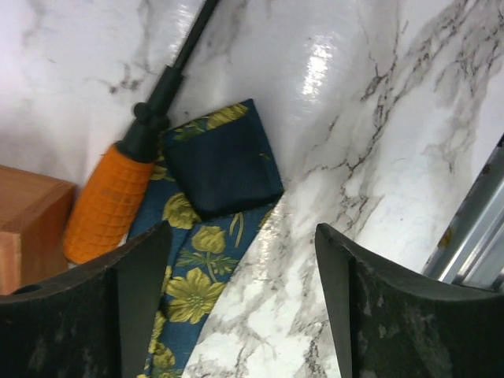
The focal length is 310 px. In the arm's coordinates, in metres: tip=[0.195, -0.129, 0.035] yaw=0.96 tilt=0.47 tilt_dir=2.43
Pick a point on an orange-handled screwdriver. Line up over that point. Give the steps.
Orange-handled screwdriver: at (106, 205)
Spot straight below the gripper: (242, 216)
Error right in the image ≈ -0.062 m
Error up in the image ≈ 0.017 m
Image right, in the arm's axes = (cos(yaw), sin(yaw)) = (cos(0.96), sin(0.96)) = (0.574, 0.819)
Image up, in the arm's axes = (-sin(yaw), cos(yaw)) = (-0.819, 0.574)
Move = error right × image right + error up × image up = -0.062 × (0.574, 0.819) + 0.017 × (-0.819, 0.574) = (-0.050, -0.041) m
New position = tip + move = (0.195, -0.129) + (-0.050, -0.041) = (0.145, -0.170) m
Length of the move = √((-0.050)² + (-0.041)²) = 0.065 m
Lined up before the move (within 0.02 m)? 0.065 ≥ 0.02, so no
